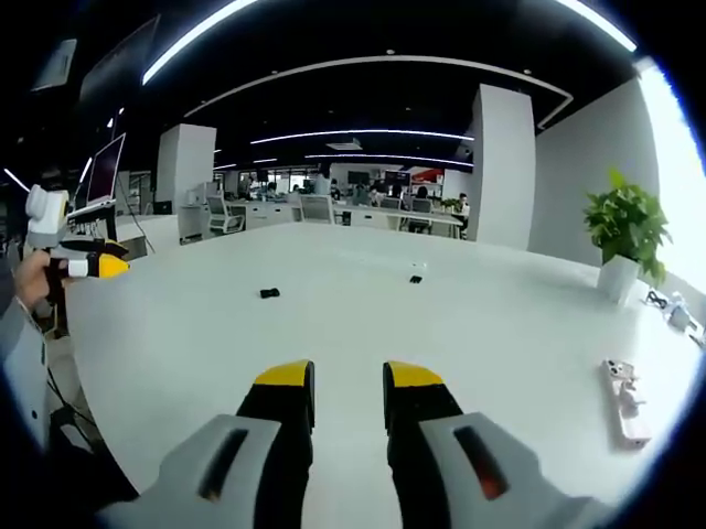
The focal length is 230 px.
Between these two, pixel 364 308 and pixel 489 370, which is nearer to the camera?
pixel 489 370

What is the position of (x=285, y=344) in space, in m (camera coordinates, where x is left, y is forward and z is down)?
(0.075, 0.239, 0.091)

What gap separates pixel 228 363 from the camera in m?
0.19

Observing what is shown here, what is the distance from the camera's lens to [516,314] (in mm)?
326

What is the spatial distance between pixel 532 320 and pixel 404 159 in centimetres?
524.8

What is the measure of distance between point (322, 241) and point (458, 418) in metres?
0.76

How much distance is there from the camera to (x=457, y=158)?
14.972 ft

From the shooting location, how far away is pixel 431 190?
4.89 metres

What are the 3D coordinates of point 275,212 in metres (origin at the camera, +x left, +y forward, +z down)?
(1.016, 2.888, -0.664)

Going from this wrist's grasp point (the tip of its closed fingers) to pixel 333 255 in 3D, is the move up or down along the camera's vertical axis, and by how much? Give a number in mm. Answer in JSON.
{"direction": "up", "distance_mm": 75}

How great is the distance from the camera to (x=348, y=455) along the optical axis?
117 millimetres

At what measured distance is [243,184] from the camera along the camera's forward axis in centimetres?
486.1

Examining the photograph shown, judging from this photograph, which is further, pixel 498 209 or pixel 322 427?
pixel 498 209

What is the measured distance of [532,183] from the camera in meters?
2.11

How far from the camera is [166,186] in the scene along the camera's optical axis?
347.7 centimetres

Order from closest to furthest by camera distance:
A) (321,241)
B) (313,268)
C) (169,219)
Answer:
1. (313,268)
2. (321,241)
3. (169,219)

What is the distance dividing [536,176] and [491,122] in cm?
91.3

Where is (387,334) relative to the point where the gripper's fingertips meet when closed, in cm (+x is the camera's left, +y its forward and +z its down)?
(-3.2, 14.8, 3.4)

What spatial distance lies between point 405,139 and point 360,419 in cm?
548.8

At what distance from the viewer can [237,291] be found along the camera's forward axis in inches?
13.95

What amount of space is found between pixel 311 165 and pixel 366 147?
1.36 m

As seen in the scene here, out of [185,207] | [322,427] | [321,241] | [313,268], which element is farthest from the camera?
[185,207]

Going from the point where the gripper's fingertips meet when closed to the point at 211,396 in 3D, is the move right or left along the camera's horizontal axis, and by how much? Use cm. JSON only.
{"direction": "left", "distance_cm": 13.2}

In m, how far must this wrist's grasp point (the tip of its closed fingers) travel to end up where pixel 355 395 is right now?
0.08

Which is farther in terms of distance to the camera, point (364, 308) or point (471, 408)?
point (364, 308)

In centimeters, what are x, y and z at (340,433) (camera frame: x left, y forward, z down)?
(0.9, 13.6, 12.5)

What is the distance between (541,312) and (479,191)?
101.55 inches
